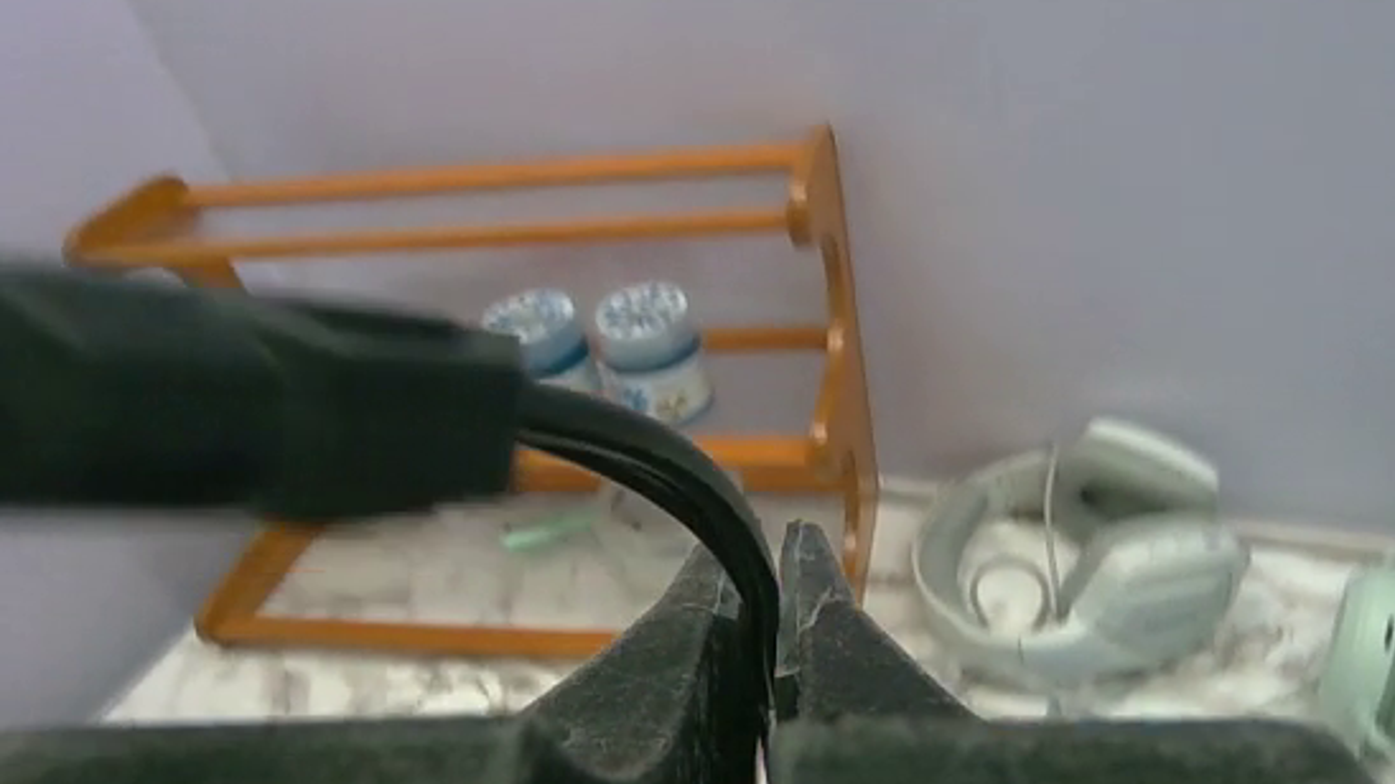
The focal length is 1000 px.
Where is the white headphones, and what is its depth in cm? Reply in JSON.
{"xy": [1151, 586], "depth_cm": 57.9}
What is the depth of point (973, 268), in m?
0.662
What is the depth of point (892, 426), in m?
0.772
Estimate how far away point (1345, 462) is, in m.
0.669
